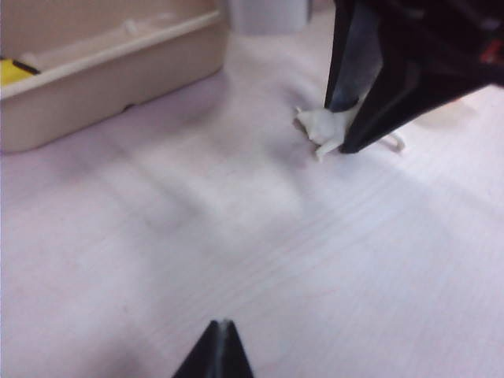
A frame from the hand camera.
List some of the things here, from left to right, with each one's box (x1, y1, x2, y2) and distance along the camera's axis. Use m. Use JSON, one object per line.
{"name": "beige plastic tray", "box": [1, 0, 227, 152], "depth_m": 0.154}
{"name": "yellow and black object", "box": [1, 57, 40, 87], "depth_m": 0.197}

